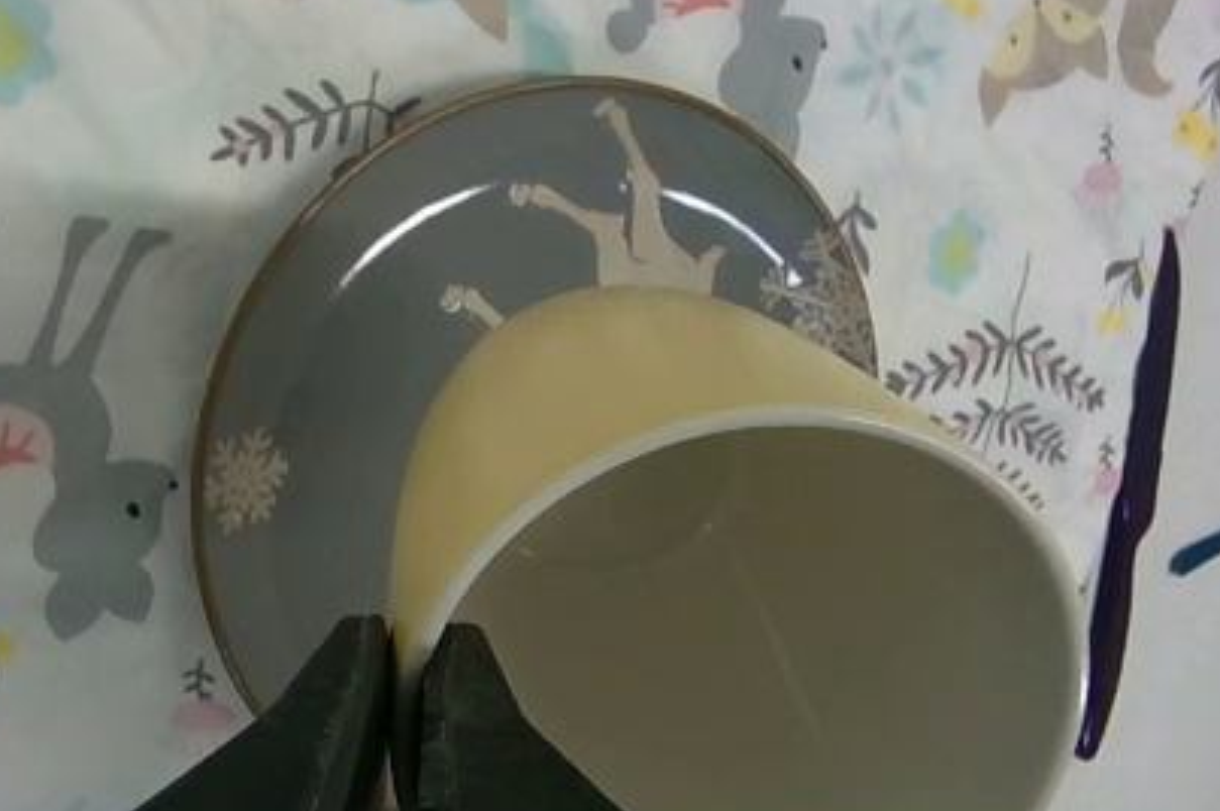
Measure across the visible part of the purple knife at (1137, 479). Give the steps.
Real size ≈ 20.6 cm
Opposite edges: (1086, 759), (1180, 253)
Apparent size = √((1180 − 1086)² + (759 − 253)²) = 515 px
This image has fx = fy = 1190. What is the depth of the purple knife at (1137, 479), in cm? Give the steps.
Distance from the camera = focal length × real size ÷ apparent size = 1190 × 20.6 ÷ 515 = 47.6 cm
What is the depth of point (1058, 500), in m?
0.44
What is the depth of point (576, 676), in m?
0.21
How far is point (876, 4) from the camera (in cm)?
34.5
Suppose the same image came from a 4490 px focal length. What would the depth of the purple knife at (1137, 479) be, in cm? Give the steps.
Distance from the camera = focal length × real size ÷ apparent size = 4490 × 20.6 ÷ 515 = 179.6 cm
